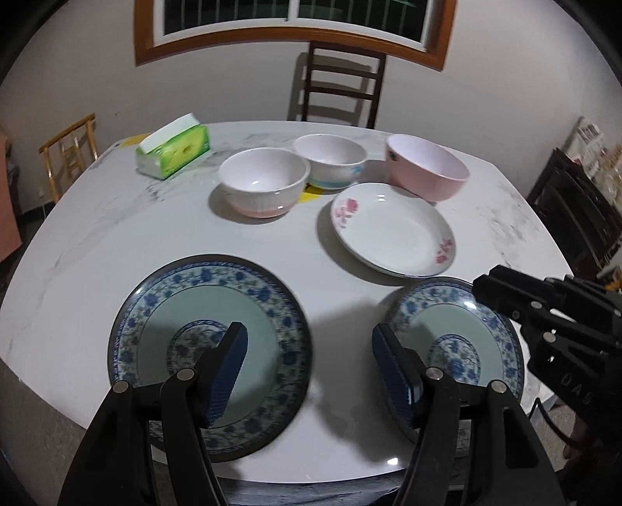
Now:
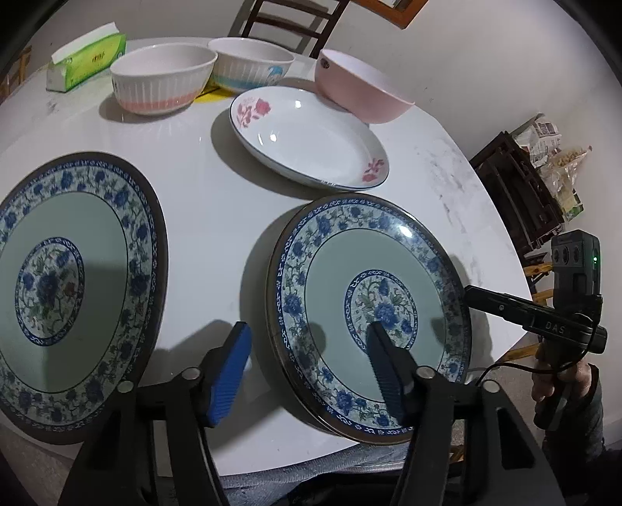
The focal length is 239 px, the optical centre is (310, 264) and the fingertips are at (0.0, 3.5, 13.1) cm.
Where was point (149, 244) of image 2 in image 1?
[296, 331]
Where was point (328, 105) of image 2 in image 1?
[401, 193]
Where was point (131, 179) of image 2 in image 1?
[270, 282]
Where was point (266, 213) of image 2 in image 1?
[367, 299]
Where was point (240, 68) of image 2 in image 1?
[327, 172]
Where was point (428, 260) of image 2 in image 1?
[490, 319]
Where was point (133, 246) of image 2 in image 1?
[281, 331]
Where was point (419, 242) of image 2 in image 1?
[482, 307]
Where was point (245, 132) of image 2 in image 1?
[343, 233]
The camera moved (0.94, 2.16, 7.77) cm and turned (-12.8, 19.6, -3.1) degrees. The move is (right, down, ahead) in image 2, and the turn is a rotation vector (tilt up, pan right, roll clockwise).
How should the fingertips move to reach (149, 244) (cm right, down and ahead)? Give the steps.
In image 1: (296, 331)
Lens distortion: too large to triangulate
Depth by eye ≈ 11.4 cm
Right of the camera ≈ -9.1 cm
Down from the camera ≈ -1.1 cm
Offset = (right, down, depth) - fingertips = (-9.1, -1.1, 11.4) - (0.0, 3.5, 13.1) = (-9.1, -4.6, -1.7) cm
Between the fingers? no
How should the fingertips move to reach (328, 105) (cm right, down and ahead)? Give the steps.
In image 1: (401, 193)
Lens distortion: too large to triangulate
Depth by eye ≈ 25.1 cm
Right of the camera ≈ 2.3 cm
Down from the camera ≈ -19.9 cm
Offset = (right, down, depth) - fingertips = (2.3, -19.9, 25.1) - (0.0, 3.5, 13.1) = (2.3, -23.4, 12.0) cm
Between the fingers? no
